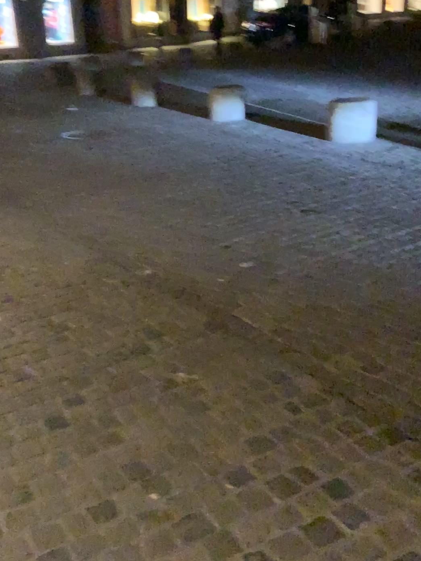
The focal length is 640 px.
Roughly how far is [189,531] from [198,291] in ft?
5.69

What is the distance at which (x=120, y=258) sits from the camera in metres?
3.98

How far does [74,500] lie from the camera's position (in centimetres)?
200

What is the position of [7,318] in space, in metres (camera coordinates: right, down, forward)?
(-1.02, 0.19, 3.20)

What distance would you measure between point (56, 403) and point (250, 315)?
110 cm

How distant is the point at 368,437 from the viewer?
7.52 ft

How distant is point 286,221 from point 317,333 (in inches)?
63.8

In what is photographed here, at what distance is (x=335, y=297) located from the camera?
332cm

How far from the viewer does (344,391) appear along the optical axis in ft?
8.39

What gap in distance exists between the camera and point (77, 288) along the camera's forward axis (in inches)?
140

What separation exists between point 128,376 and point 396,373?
3.59 ft

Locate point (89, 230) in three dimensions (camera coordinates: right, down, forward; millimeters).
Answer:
(-846, -348, 4474)

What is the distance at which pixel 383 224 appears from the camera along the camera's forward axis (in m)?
4.31

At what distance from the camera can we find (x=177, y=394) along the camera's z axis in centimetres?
256

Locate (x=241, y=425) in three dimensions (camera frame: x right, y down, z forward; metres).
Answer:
(0.11, 0.53, 2.37)

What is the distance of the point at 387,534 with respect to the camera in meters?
1.87

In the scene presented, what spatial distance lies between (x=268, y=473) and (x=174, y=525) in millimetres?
372
